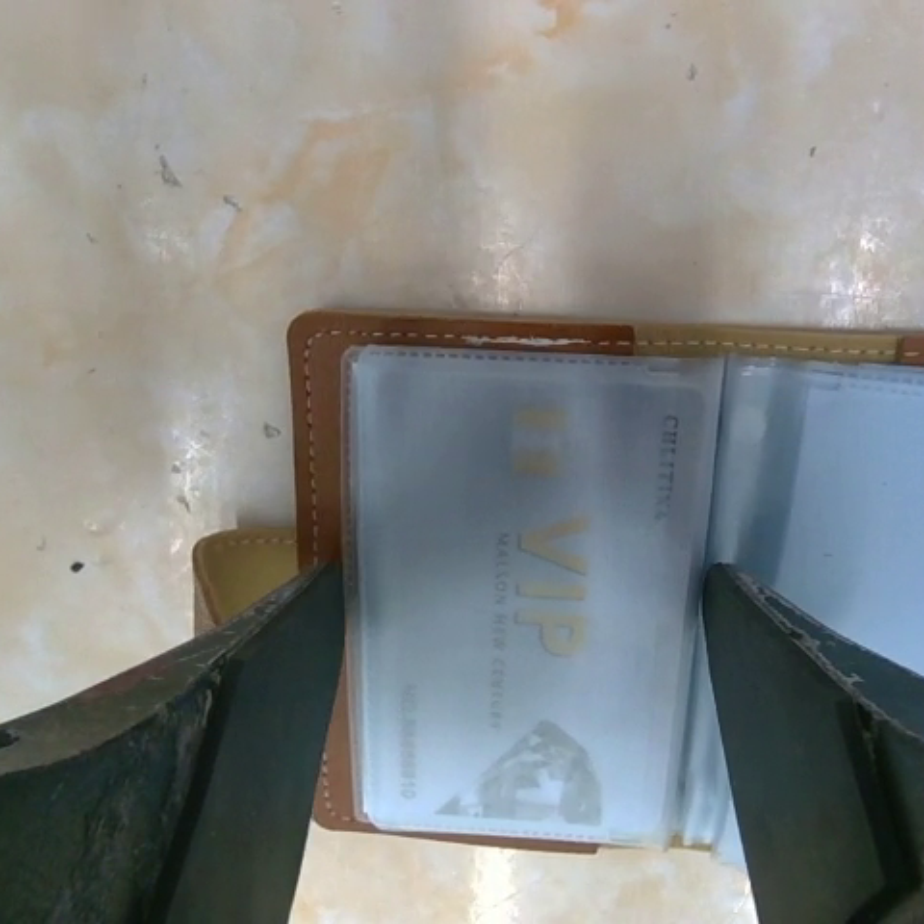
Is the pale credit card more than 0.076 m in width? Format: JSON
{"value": false}
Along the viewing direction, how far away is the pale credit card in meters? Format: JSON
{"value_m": 0.138}
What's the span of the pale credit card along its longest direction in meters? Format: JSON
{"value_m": 0.087}
